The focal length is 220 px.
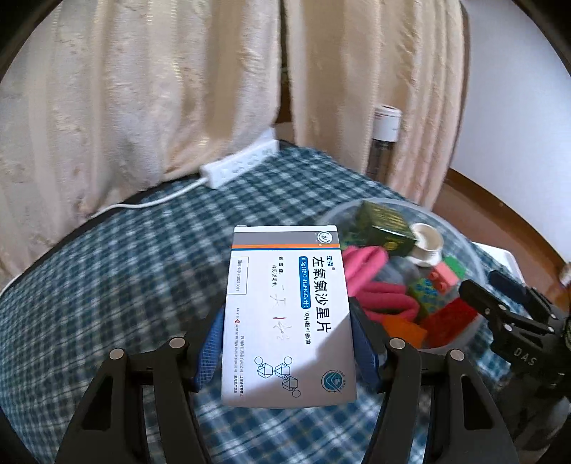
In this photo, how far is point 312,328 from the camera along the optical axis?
9.8 centimetres

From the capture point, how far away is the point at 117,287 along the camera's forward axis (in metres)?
0.23

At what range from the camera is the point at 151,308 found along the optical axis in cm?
21.1

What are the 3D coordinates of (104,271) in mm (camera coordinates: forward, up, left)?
(250, -45, 280)

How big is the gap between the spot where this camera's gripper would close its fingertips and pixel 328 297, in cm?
3.3

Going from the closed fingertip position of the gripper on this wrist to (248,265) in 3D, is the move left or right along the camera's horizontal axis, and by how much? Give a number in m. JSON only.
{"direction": "left", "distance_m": 0.020}

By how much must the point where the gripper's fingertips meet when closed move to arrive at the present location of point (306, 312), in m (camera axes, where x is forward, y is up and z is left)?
(-0.028, 0.001, -0.010)

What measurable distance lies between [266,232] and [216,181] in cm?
30.1

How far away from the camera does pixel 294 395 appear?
0.08 m

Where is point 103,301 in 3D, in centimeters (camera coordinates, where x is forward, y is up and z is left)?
(21.3, -8.1, 24.7)

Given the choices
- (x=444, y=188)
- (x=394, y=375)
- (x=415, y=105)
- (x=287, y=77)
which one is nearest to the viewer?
(x=394, y=375)

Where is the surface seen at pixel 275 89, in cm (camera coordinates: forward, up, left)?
(35.6, 29.8, 2.2)

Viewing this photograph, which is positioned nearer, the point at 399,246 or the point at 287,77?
the point at 399,246

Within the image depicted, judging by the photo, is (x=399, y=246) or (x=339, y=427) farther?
(x=399, y=246)

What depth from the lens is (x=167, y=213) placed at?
1.123 ft

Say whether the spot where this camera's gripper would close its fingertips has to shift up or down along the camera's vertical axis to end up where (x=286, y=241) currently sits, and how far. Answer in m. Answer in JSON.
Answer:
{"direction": "up", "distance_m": 0.035}

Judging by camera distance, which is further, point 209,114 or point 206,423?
point 209,114

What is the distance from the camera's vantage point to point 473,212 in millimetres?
1525

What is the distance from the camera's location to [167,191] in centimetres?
39.5

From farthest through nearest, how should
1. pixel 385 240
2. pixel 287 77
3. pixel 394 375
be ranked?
1. pixel 287 77
2. pixel 385 240
3. pixel 394 375

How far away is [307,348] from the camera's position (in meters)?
0.09

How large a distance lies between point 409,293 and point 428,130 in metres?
1.10

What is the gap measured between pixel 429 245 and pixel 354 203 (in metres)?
0.12

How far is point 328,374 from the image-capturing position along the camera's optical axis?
86mm

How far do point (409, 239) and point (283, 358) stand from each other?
8.11 inches

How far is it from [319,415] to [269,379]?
0.10 m

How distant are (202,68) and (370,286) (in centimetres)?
48.3
